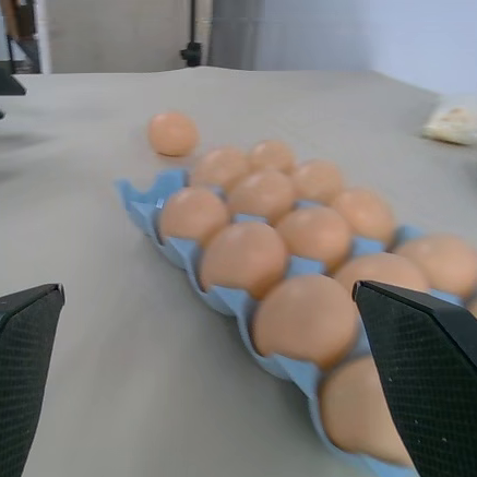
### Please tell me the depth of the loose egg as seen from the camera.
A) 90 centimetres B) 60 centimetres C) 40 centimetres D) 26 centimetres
C

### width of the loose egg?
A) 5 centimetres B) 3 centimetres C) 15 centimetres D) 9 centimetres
A

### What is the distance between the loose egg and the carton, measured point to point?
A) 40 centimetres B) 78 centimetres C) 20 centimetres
C

